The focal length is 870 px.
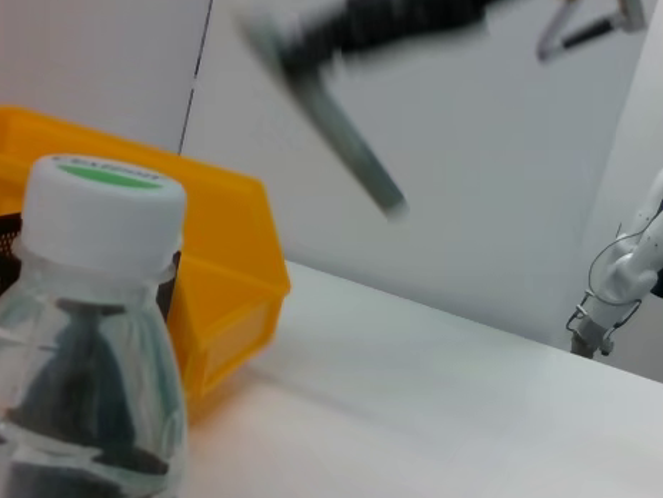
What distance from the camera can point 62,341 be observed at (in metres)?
0.18

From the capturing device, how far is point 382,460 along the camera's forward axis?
480 millimetres

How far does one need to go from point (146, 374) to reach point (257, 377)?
1.200 feet

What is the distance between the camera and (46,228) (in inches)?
6.72

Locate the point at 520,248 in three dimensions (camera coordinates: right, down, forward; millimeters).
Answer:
(173, -1, 797)

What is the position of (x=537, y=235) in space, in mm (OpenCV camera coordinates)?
(187, -12, 792)

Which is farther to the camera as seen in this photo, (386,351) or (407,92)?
(407,92)

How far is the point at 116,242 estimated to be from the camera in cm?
17.0

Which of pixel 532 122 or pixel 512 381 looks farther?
pixel 532 122

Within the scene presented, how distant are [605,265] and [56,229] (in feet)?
6.16

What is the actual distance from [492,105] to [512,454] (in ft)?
1.18

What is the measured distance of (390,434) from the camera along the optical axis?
514mm

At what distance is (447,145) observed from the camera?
31.45 inches

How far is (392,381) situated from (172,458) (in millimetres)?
410

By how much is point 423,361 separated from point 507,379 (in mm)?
65

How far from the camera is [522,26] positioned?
76.5 centimetres

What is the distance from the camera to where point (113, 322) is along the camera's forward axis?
0.18 meters

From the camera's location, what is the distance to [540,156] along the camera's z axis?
77.9 cm

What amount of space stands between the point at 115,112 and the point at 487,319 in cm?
38.4

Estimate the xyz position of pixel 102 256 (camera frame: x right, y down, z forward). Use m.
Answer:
(-0.045, 0.002, 0.171)

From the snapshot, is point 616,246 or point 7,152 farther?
point 616,246

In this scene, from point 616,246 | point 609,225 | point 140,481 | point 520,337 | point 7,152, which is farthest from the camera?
point 609,225

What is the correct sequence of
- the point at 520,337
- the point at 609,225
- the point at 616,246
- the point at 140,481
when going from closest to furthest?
the point at 140,481 → the point at 520,337 → the point at 616,246 → the point at 609,225
